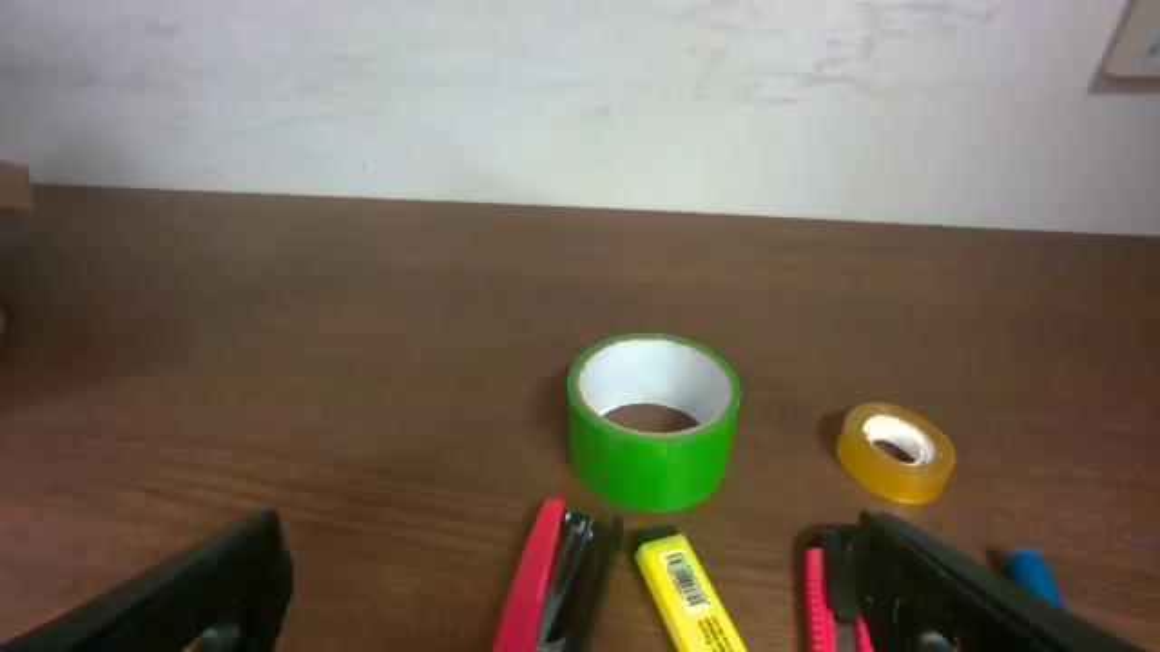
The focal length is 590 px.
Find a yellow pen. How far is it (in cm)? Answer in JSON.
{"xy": [698, 623], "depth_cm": 23.1}
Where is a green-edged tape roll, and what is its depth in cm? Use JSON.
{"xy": [655, 471], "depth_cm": 27.9}
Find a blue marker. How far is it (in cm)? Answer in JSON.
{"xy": [1028, 571], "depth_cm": 25.2}
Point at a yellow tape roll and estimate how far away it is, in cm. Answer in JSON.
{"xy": [883, 428], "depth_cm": 32.4}
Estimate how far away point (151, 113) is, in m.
0.648
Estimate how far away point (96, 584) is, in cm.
26.7
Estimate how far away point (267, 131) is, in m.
0.639
